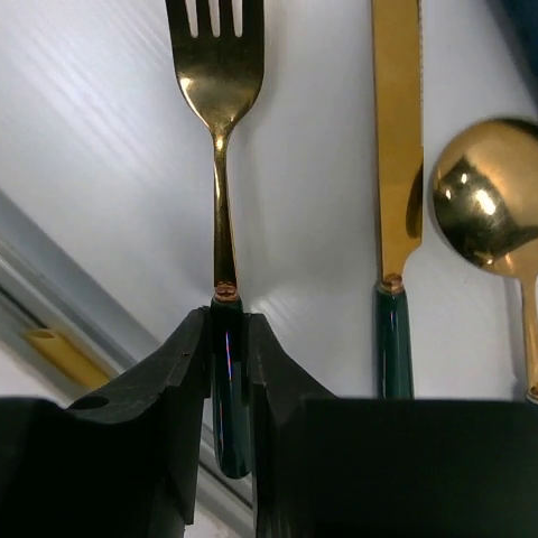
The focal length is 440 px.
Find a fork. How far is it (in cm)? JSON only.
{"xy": [219, 67], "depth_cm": 11.5}
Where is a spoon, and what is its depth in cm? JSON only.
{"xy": [506, 185], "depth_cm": 13.2}
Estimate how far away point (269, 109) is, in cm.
13.1
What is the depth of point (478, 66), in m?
0.12
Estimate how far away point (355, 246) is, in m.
0.15
